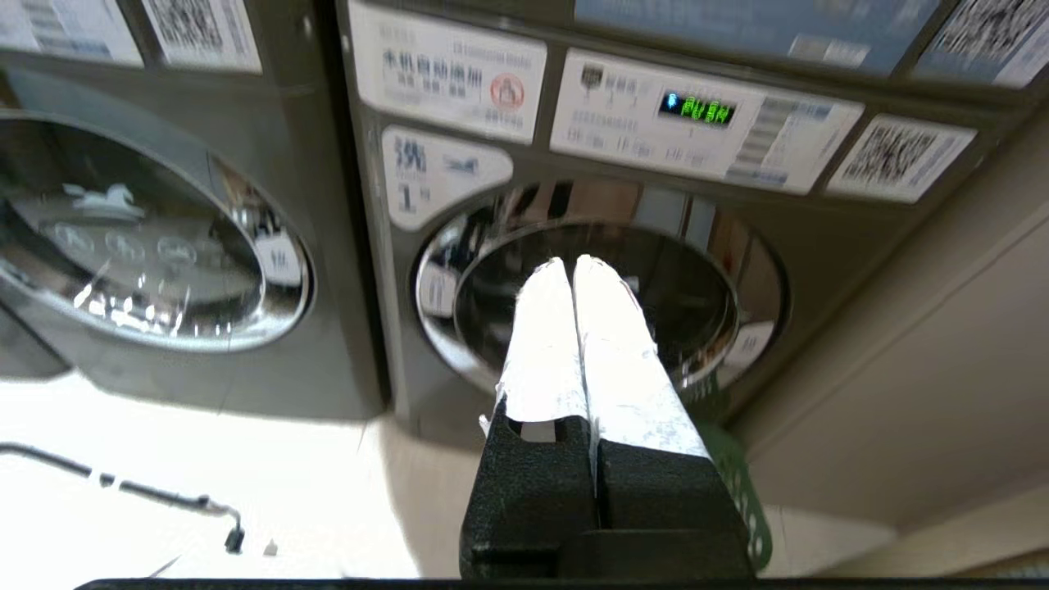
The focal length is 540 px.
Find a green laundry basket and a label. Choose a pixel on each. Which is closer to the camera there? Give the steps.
Green laundry basket: at (726, 451), depth ≈ 102.6 cm
Label: at (690, 124), depth ≈ 52.2 cm
Depths: 52.2 < 102.6
Closer: label
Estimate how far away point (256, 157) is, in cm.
65.7
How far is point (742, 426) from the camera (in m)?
1.080
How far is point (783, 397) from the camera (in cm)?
97.0
